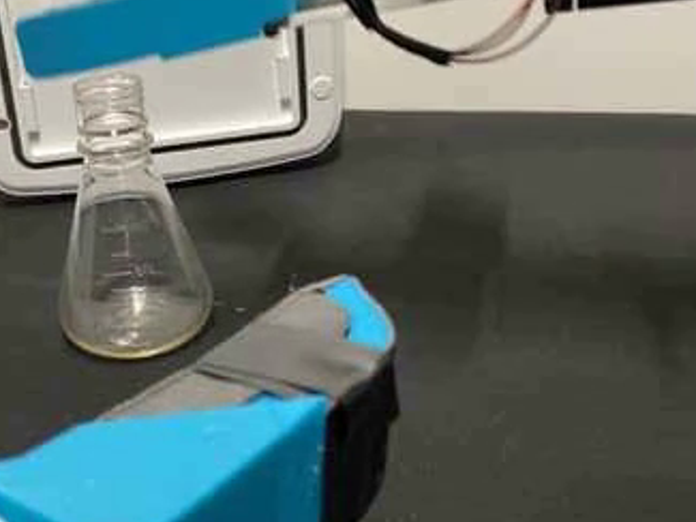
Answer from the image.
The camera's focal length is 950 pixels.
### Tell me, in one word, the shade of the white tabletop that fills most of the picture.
Black

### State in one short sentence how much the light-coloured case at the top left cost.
The photo can't show what the case cost.

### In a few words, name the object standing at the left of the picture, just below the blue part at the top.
A clear conical flask

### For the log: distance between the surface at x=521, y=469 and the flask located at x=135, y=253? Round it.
0.20 m

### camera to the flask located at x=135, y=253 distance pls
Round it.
0.46 m

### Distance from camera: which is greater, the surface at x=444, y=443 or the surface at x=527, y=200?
The surface at x=527, y=200

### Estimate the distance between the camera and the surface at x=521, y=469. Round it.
0.40 m

